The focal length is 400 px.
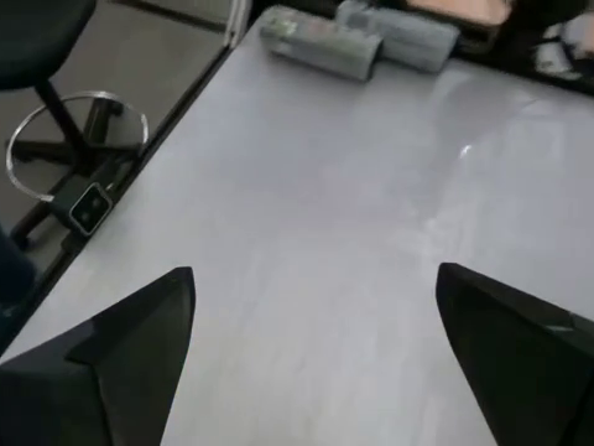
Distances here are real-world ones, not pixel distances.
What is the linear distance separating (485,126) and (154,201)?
42.3 cm

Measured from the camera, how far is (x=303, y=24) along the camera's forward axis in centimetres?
52.7

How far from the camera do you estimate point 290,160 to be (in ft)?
1.59

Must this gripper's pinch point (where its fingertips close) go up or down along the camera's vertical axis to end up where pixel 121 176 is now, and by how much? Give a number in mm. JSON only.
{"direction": "up", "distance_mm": 72}

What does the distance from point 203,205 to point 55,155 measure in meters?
1.18

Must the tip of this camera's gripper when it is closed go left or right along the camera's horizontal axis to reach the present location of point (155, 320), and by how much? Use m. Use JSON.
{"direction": "left", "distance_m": 0.033}

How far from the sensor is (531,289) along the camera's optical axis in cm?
41.4

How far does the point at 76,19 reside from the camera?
0.85 m

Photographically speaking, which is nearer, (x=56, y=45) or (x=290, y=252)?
(x=290, y=252)

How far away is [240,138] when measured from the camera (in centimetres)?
49.9

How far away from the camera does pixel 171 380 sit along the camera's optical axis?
0.291 feet

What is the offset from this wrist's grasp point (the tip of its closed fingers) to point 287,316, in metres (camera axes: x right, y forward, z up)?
(-0.014, 0.279, -0.072)

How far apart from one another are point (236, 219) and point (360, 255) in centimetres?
13.9

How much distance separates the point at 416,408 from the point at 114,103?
156.2 centimetres

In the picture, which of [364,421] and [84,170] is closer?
[364,421]

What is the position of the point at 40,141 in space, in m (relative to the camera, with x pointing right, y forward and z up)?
(-0.912, 1.367, 0.288)

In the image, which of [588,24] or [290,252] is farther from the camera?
[588,24]

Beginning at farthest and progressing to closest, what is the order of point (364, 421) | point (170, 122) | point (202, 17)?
point (202, 17) > point (170, 122) > point (364, 421)

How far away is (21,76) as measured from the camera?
2.615 feet

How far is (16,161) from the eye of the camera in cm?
139.0

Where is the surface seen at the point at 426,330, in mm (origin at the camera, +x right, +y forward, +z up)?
(123, 389, -102)

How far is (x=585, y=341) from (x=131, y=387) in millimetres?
77

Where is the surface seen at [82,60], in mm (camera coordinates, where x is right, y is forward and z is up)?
(-954, 1720, 723)

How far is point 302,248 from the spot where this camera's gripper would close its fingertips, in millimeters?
317

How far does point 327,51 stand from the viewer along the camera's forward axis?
51.9 cm

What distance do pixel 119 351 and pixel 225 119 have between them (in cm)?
47.8

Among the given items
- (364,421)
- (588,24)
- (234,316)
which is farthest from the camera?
(588,24)
